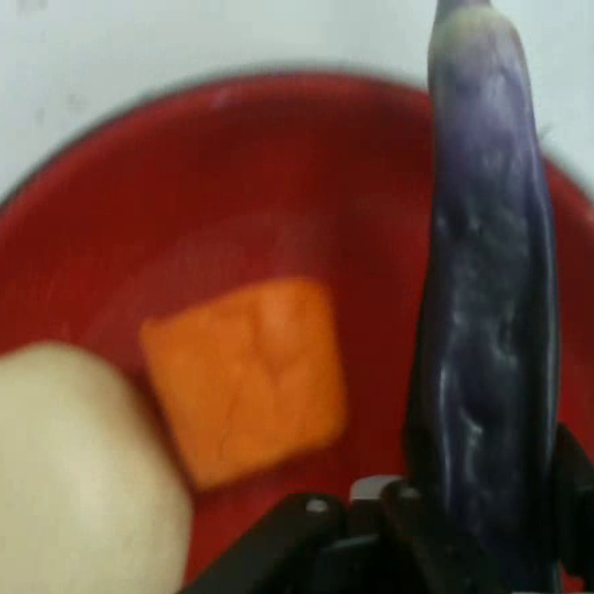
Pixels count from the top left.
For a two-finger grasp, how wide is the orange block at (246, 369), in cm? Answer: 5.3
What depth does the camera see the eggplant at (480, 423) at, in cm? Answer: 15.9
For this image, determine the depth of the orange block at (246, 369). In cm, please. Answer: 22.7
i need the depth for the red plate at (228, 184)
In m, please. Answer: 0.280
